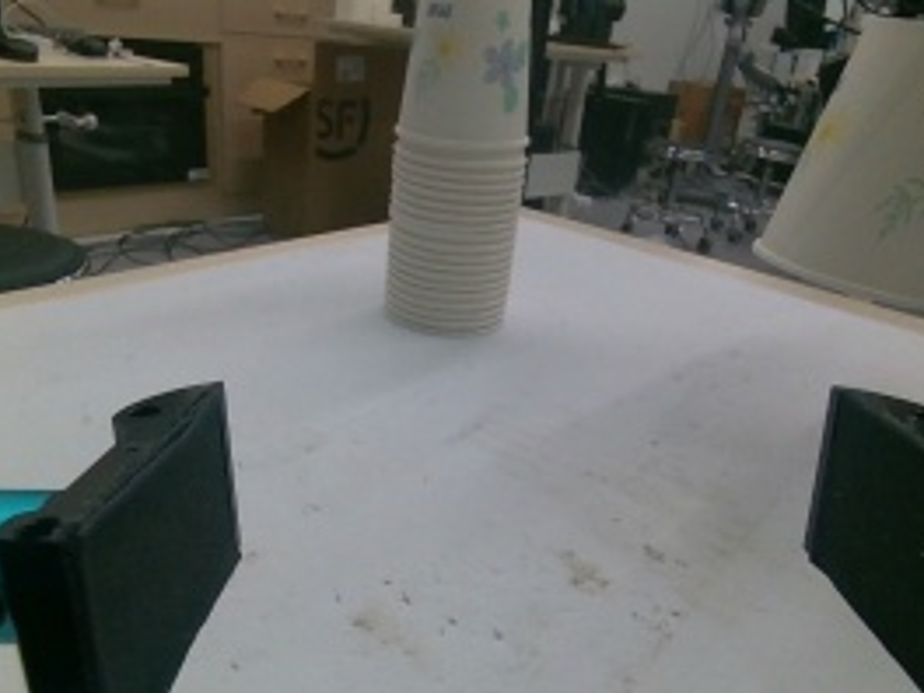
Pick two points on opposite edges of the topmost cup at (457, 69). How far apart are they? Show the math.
Actual size ≈ 5.8 cm
Edges: (409, 67), (525, 73)
Size in the image = sqrt((525 - 409)^2 + (73 - 67)^2) = 116 px
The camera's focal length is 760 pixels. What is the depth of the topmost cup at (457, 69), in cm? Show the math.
Depth = focal length * actual size / size in the image = 760 * 5.8 / 116 = 38.0 cm
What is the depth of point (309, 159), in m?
2.619
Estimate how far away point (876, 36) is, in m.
0.240
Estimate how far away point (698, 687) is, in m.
0.214
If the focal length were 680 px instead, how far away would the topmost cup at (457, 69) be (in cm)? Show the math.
Depth = focal length * actual size / size in the image = 680 * 5.8 / 116 = 34.0 cm
